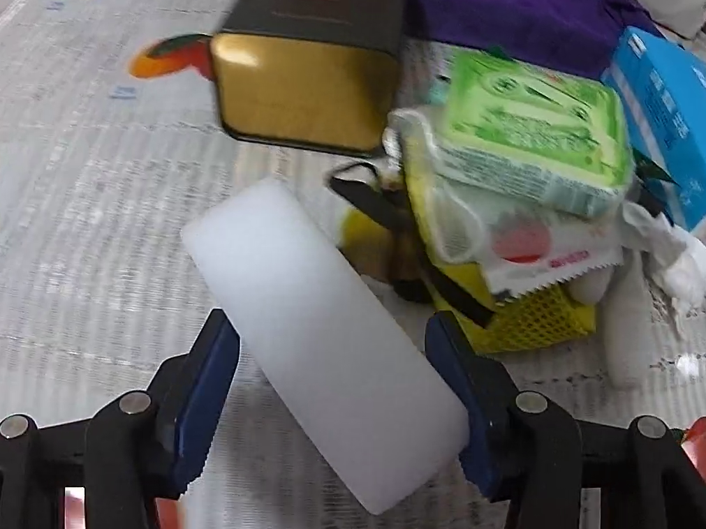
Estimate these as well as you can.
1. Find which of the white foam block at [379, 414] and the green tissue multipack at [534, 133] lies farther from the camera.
the green tissue multipack
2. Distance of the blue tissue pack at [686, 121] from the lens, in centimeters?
17.1 centimeters
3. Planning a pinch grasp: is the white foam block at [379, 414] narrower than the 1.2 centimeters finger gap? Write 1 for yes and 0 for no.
0
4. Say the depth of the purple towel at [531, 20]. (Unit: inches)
9.7 inches
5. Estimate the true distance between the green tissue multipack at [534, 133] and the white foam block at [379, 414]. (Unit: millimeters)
105 millimeters
